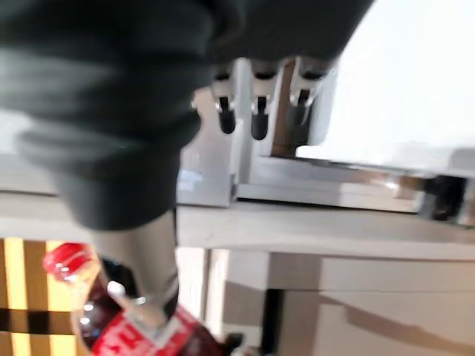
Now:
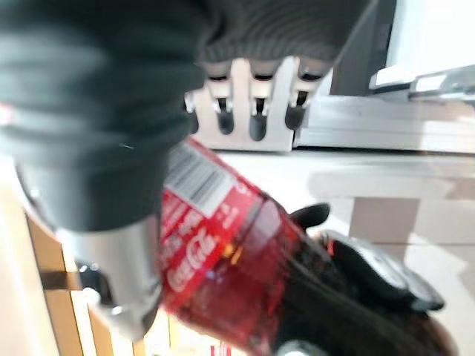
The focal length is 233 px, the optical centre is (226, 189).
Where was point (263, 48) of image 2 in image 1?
on the gripper
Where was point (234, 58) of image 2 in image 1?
on the gripper
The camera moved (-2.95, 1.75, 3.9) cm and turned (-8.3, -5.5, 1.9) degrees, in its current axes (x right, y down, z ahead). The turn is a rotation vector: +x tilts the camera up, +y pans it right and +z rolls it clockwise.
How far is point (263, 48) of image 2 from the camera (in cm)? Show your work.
Same point in image 1: it moves with the camera, so can't triangulate
Depth by eye ≈ 7.6 cm
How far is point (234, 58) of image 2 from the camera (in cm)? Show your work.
Same point in image 1: it moves with the camera, so can't triangulate
Depth by eye ≈ 8.1 cm
